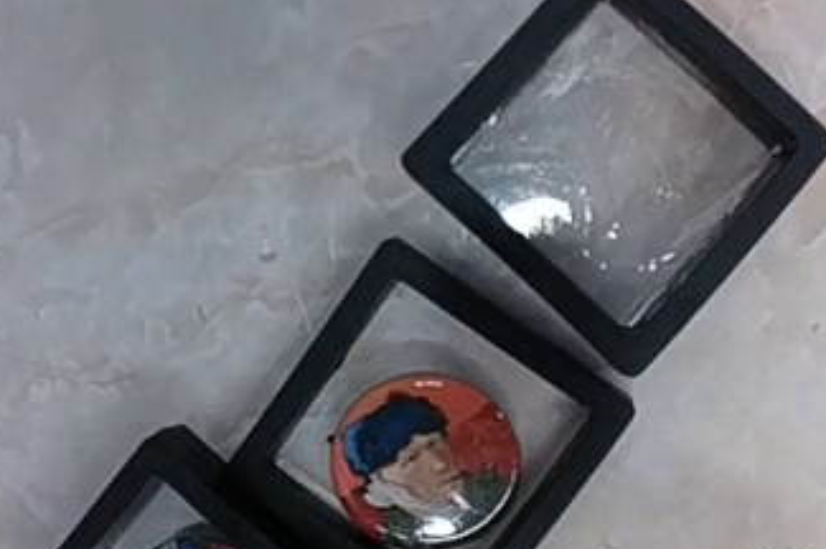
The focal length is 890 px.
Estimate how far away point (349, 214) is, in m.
0.210
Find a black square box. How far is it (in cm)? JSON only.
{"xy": [621, 153], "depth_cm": 19.8}
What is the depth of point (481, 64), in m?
0.208
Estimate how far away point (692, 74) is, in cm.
19.7
